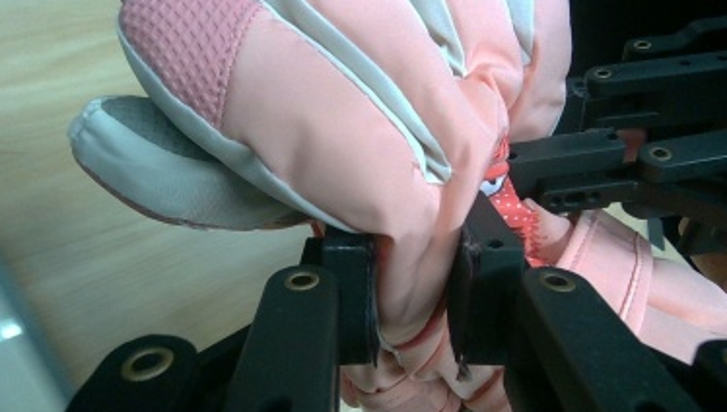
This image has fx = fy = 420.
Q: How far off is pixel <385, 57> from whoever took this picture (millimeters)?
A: 76 millimeters
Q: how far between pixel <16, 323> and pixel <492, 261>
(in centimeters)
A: 23.2 centimeters
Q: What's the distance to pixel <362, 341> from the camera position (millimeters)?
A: 84 millimeters
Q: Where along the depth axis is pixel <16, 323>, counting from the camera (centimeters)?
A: 20.1 centimeters
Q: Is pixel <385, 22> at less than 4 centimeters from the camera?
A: no
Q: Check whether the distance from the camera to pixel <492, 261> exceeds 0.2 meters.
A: no
